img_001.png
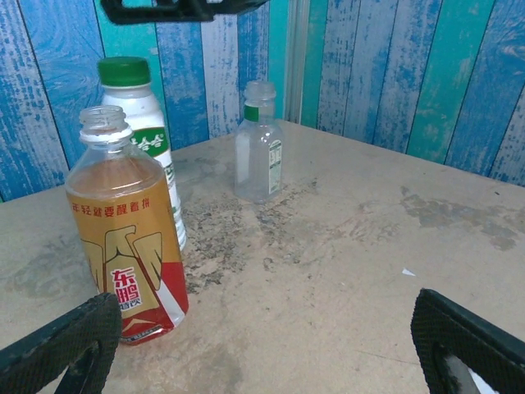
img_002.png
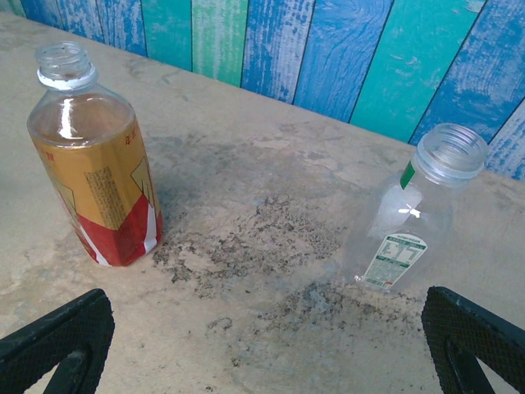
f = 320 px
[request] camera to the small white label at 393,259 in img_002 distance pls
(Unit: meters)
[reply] 0.259 meters.
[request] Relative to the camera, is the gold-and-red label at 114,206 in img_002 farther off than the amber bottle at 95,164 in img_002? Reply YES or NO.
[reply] YES.
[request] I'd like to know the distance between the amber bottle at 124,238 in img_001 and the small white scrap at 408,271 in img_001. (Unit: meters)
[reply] 0.287 meters.
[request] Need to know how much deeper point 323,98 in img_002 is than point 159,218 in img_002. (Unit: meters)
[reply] 0.202 meters.
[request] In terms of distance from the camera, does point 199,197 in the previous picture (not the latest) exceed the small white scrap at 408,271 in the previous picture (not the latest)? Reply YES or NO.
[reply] YES.
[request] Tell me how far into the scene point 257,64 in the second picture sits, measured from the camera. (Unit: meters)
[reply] 0.507 meters.
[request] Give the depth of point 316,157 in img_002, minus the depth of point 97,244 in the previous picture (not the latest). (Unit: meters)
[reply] 0.217 meters.
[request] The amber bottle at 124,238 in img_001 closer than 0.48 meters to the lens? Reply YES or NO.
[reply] YES.
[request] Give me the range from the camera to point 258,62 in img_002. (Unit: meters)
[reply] 0.505 meters.
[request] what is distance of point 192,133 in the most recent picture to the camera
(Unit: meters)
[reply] 0.434 meters.
